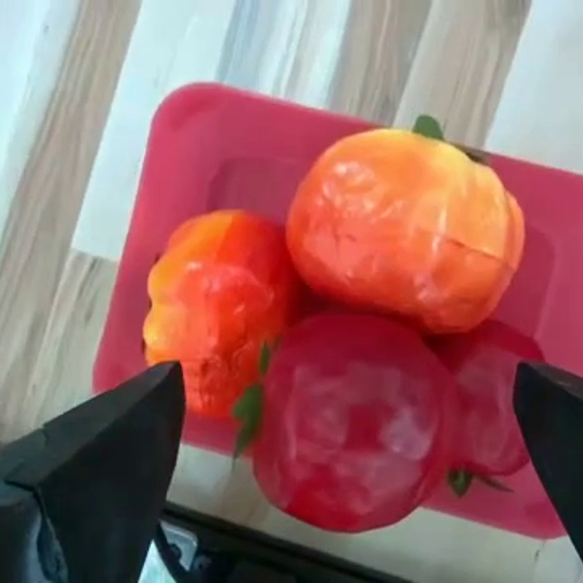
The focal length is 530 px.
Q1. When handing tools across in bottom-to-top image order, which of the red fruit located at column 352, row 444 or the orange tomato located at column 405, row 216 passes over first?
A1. The red fruit

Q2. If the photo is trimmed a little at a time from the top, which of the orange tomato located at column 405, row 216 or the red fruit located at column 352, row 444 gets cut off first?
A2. The orange tomato

